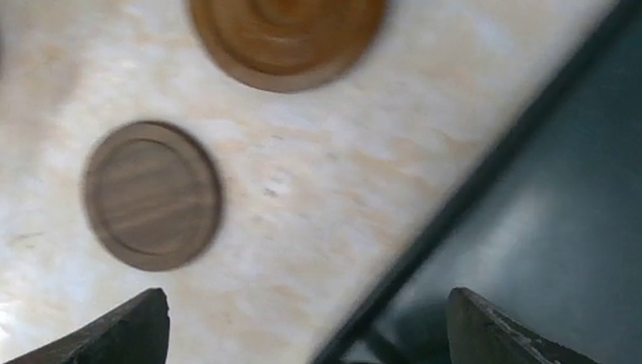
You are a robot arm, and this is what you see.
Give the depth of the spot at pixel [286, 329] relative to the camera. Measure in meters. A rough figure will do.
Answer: 0.33m
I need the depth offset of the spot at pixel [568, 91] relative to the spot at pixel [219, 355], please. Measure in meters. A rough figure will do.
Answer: -0.06m
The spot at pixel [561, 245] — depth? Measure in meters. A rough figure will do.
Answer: 0.29m
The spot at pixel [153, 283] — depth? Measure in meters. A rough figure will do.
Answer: 0.34m
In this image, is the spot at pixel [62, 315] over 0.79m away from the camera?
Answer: no
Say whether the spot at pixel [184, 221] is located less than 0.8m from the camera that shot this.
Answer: yes
